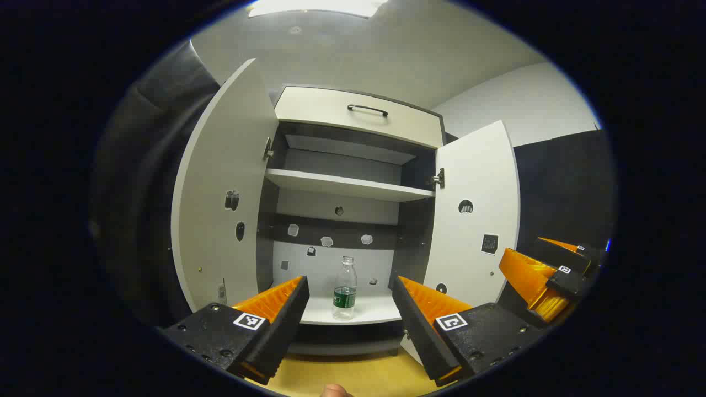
Say the depth of the dark handle near (367, 109). Give it in centimeters.
About 42 centimetres.
checking depth order, the back panel near (331, 264) or pixel (449, 175) nearer the camera?
Pixel (449, 175).
So how far is the back panel near (331, 264) from the white-and-grey cabinet near (353, 182)? Give it in centimeters.
About 40 centimetres.
Now find how far pixel (485, 181) is from the dark handle near (367, 109). Give it in centimeters.
About 36 centimetres.
